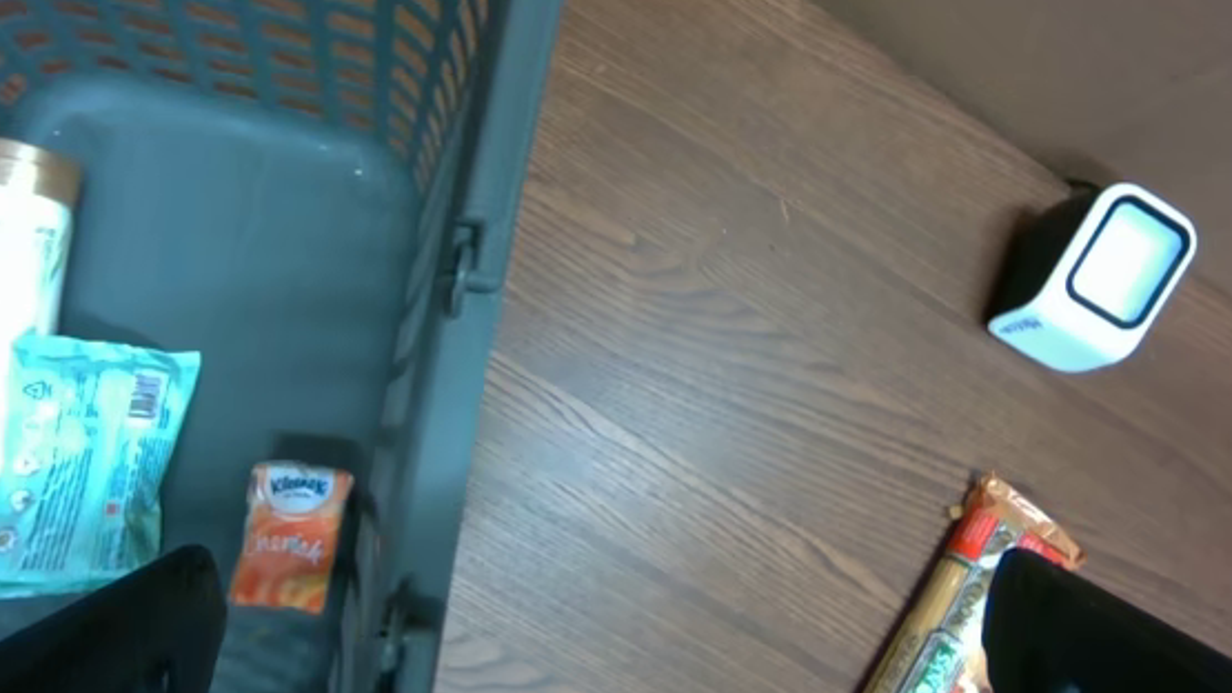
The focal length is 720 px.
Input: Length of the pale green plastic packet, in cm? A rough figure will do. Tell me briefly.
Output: Roughly 12 cm.
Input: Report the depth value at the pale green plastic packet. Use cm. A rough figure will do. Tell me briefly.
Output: Looks like 37 cm.
